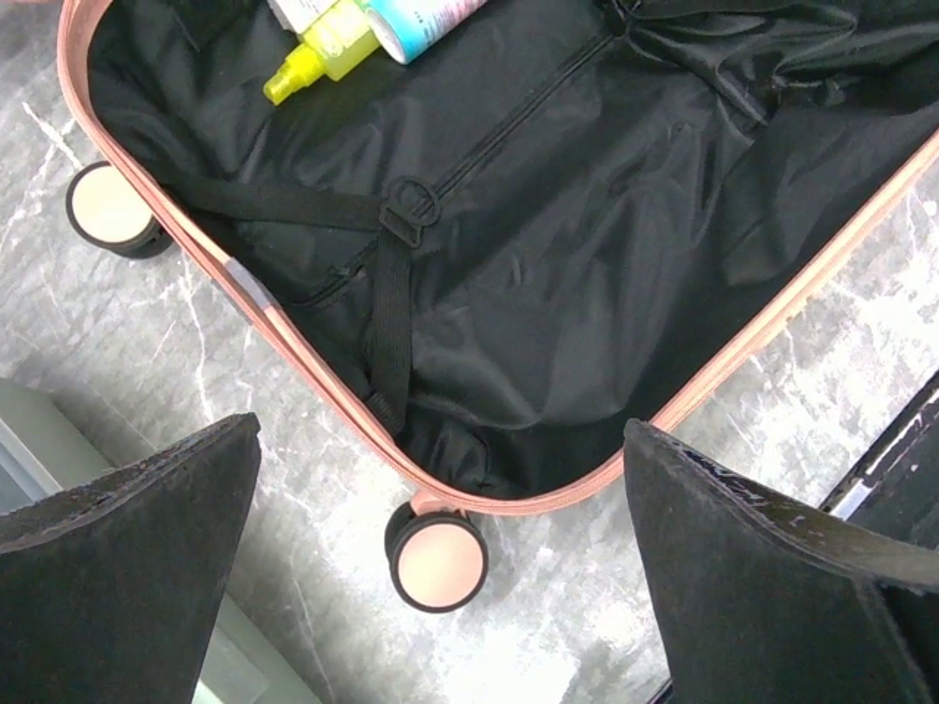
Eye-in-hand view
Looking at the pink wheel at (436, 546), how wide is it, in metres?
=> Roughly 0.054 m.
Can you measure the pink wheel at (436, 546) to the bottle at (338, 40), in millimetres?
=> Estimated: 332 mm.
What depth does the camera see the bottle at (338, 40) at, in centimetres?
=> It's roughly 42.3 cm from the lens.
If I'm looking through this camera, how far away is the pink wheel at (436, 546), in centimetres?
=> It's 34.1 cm away.
